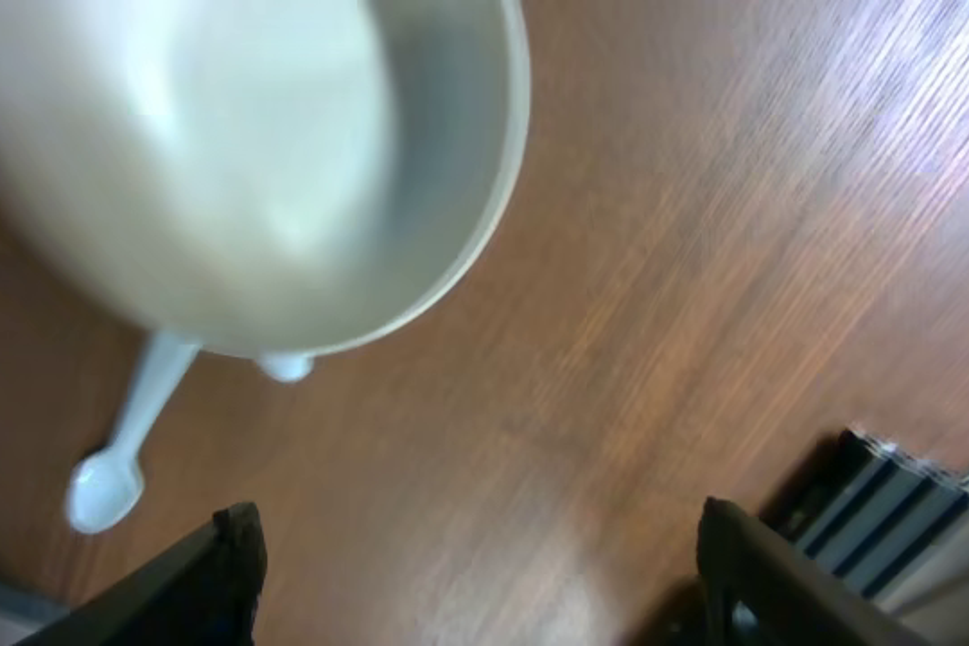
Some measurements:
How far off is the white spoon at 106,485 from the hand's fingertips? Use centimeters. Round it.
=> 30
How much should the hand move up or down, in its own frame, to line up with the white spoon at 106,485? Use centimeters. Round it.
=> 14 down
